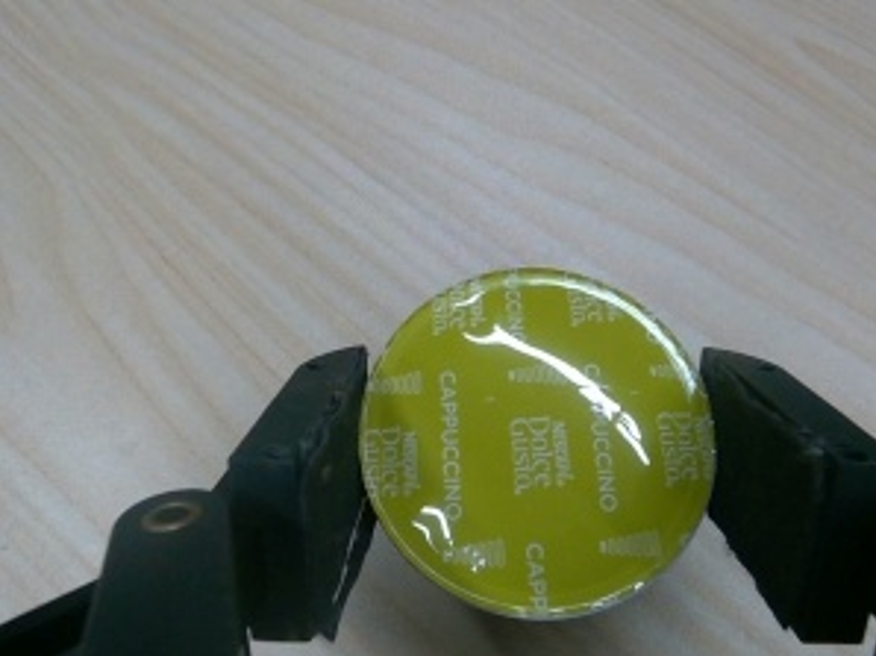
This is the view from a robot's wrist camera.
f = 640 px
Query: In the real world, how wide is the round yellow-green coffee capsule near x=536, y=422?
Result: 1.7 inches or so.
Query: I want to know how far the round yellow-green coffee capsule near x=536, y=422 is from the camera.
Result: 3.1 inches, roughly.
